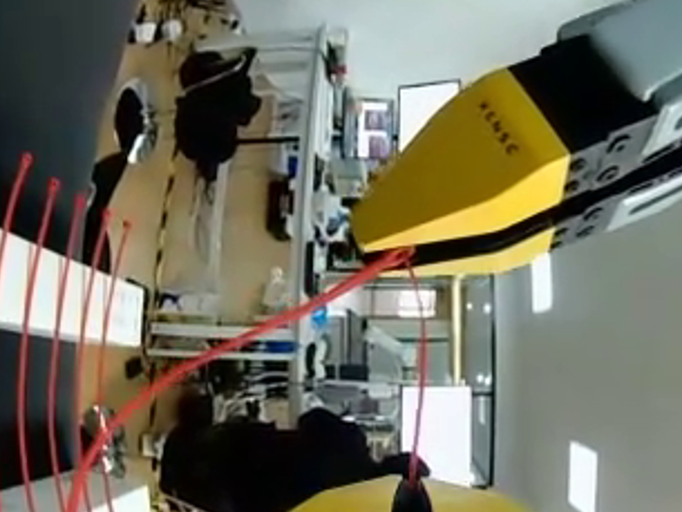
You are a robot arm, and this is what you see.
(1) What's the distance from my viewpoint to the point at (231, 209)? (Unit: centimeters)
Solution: I'd say 319.7 cm.
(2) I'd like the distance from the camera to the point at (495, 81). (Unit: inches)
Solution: Around 3.6 in.
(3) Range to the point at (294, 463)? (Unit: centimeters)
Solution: Depth: 149.8 cm.
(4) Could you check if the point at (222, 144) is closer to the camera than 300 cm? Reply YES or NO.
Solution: YES.
